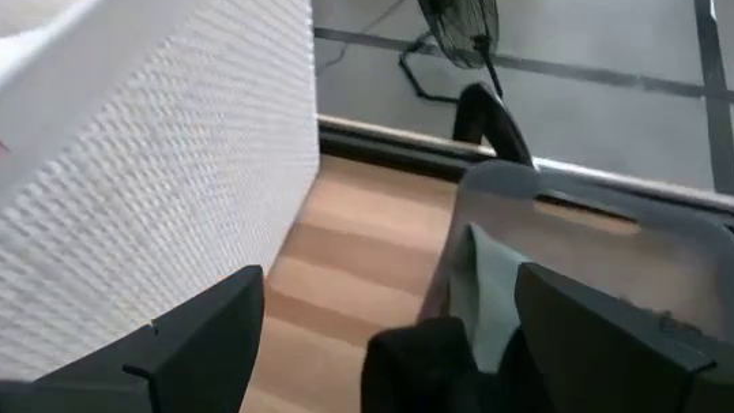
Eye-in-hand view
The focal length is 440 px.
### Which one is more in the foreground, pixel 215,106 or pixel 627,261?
pixel 215,106

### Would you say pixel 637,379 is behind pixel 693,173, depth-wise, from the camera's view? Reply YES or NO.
NO

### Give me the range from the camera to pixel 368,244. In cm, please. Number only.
30.0

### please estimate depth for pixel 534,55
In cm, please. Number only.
179.1

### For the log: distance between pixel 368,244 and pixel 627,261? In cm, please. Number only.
16.6

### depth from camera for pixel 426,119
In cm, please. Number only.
159.6

